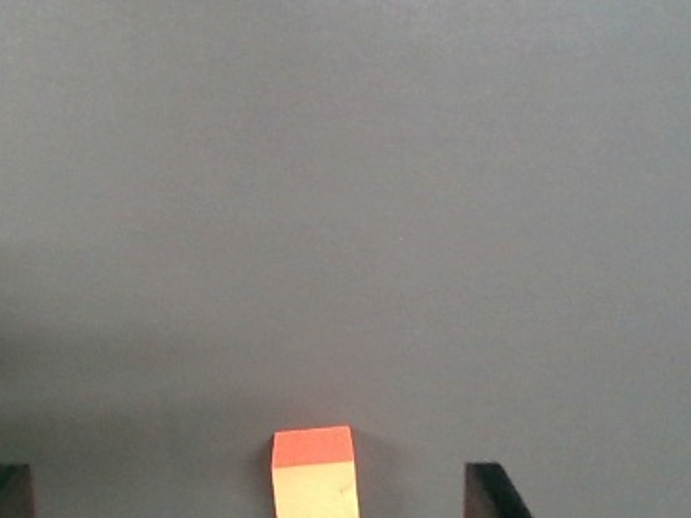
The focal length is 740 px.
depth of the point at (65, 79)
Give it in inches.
20.8

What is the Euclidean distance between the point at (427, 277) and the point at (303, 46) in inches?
7.8

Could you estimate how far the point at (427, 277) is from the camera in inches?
22.7

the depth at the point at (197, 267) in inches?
22.2

